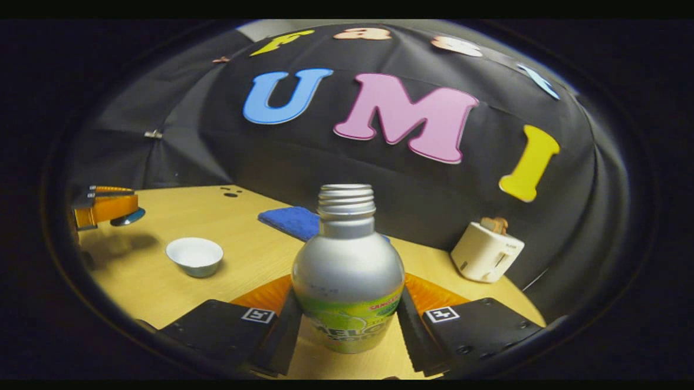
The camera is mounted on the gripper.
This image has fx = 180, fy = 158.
| depth of the surface at (417, 231) | 0.538 m |
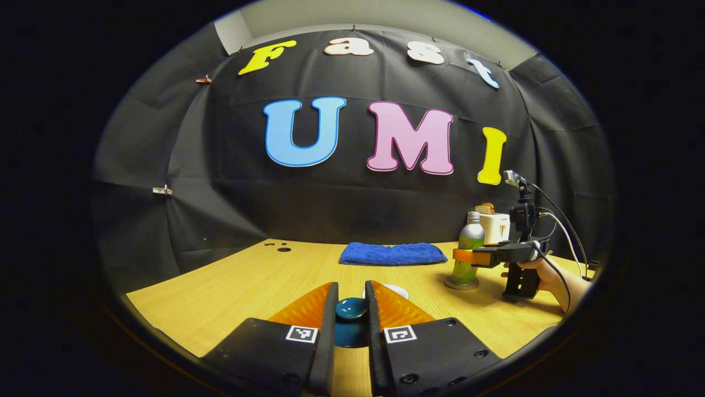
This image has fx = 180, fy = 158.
| depth of the surface at (440, 223) | 0.725 m |
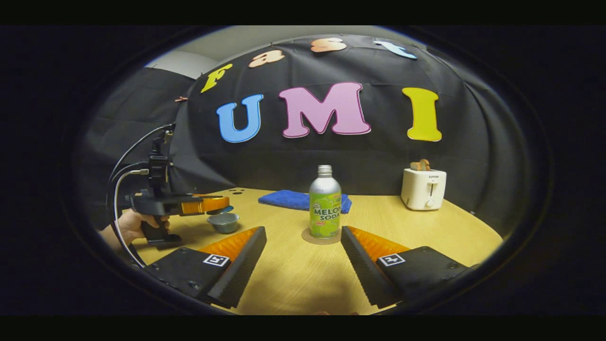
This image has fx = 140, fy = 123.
| depth of the surface at (231, 226) | 0.311 m |
